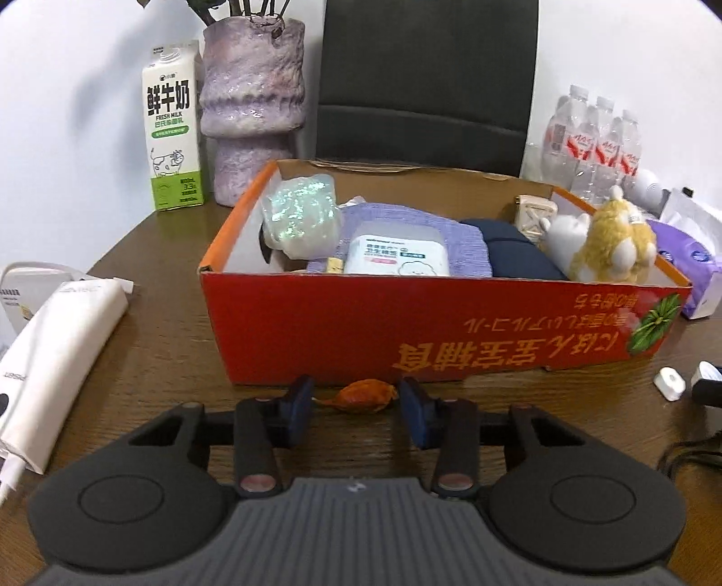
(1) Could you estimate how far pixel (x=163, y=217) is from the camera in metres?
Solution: It's 0.366 meters away.
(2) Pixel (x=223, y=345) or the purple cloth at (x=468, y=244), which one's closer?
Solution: Going with pixel (x=223, y=345).
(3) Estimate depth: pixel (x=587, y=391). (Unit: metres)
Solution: Looks like 0.169 meters.
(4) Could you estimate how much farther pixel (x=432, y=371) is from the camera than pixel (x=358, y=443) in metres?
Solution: About 0.024 meters.
